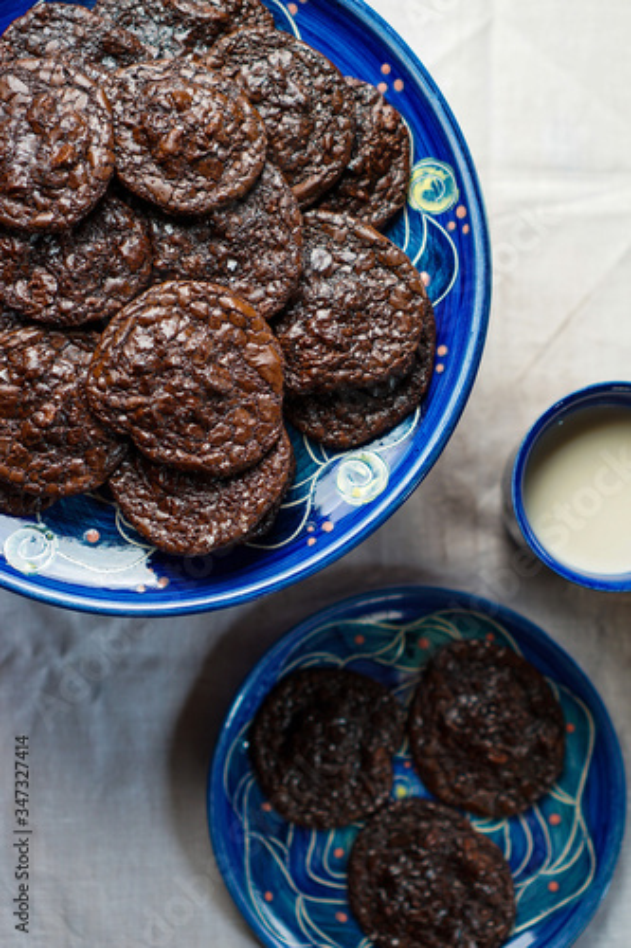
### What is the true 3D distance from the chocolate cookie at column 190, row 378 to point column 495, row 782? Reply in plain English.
Close to 24.4 centimeters.

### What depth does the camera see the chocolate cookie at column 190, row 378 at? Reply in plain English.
Somewhere near 49.4 centimeters.

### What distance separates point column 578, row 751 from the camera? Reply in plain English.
Roughly 61.3 centimeters from the viewpoint.

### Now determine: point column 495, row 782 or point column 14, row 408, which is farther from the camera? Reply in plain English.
Point column 495, row 782 is more distant.

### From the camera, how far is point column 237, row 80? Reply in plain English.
50.2 centimeters from the camera.

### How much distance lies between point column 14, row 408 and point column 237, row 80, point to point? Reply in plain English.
14.8 centimeters

